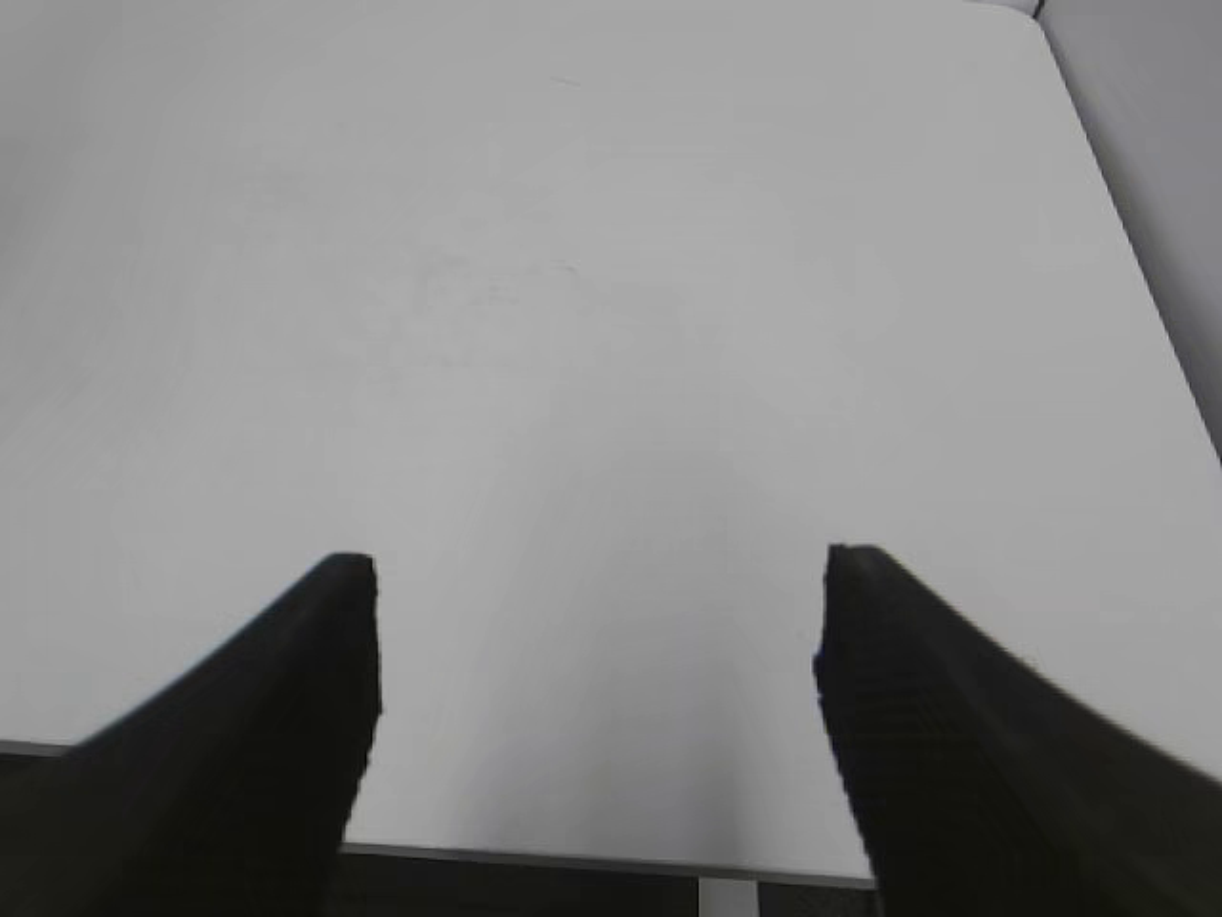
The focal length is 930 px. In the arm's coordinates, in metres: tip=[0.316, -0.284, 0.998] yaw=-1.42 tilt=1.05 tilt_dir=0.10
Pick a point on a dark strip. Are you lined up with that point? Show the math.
Dark strip: at (575, 889)
Spot straight below the gripper: (533, 913)
Error right in the image ~ 0.015 m
Error up in the image ~ 0.011 m
Image right, in the arm's axes = (cos(yaw), sin(yaw)) = (cos(-1.42), sin(-1.42)) = (0.150, -0.989)
Image up, in the arm's axes = (-sin(yaw), cos(yaw)) = (0.989, 0.150)
Move = error right * image right + error up * image up = 0.015 * (0.150, -0.989) + 0.011 * (0.989, 0.150) = (0.013, -0.013) m
Goal = tip + move = (0.316, -0.284) + (0.013, -0.013) = (0.329, -0.297) m
Length of the move = sqrt(0.013**2 + (-0.013)**2) = 0.018 m
Lined up (within 0.02 m)? 0.018 < 0.02, so yes
